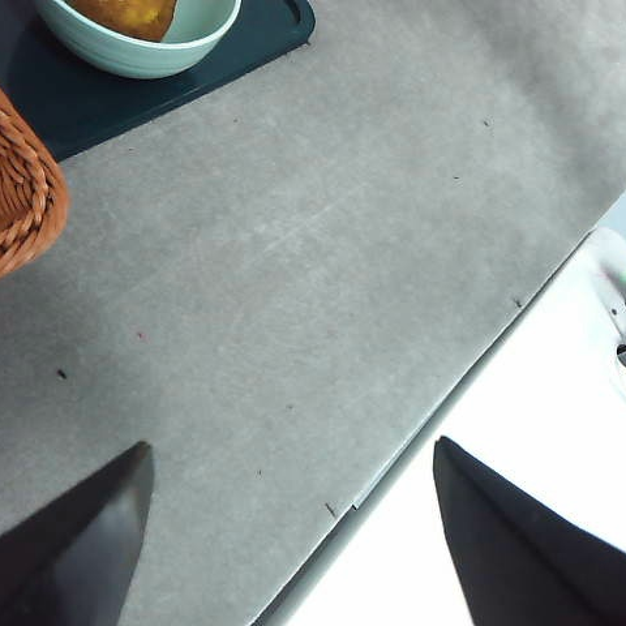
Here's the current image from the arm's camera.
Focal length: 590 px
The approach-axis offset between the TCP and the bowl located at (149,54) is 9.4 inches.
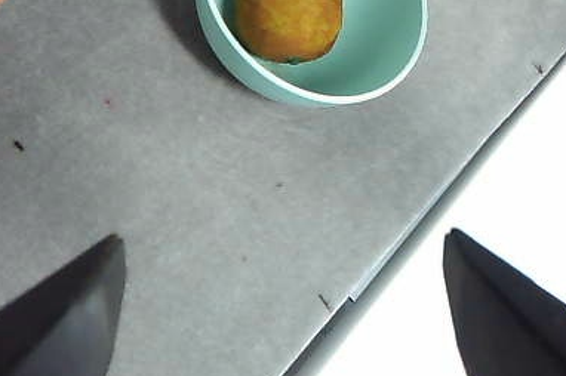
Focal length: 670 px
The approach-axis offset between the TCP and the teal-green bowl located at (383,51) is 8.8 inches.
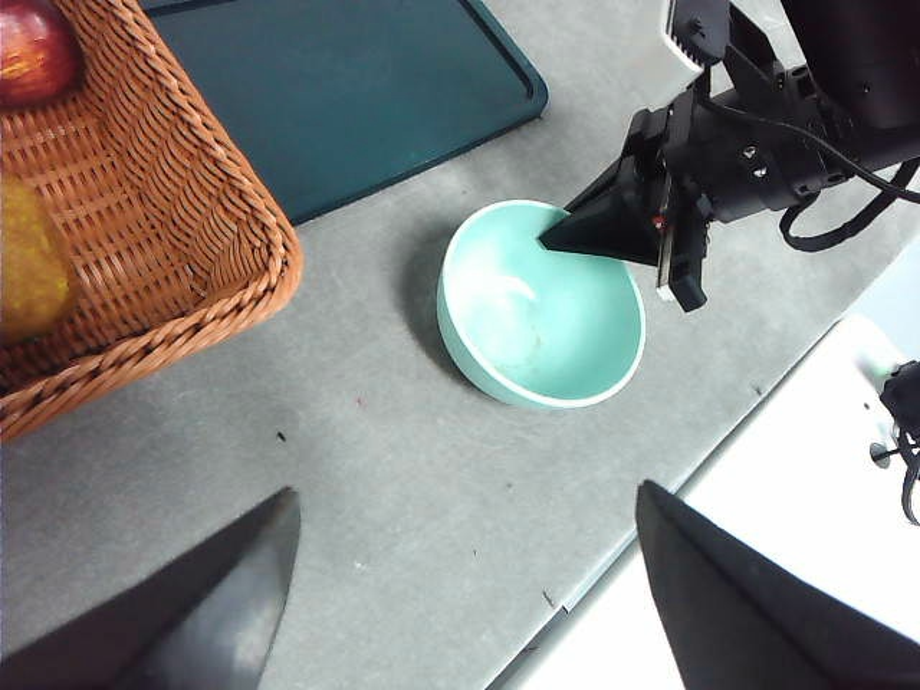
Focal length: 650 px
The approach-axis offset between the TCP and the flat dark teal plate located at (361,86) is 13.6 inches.
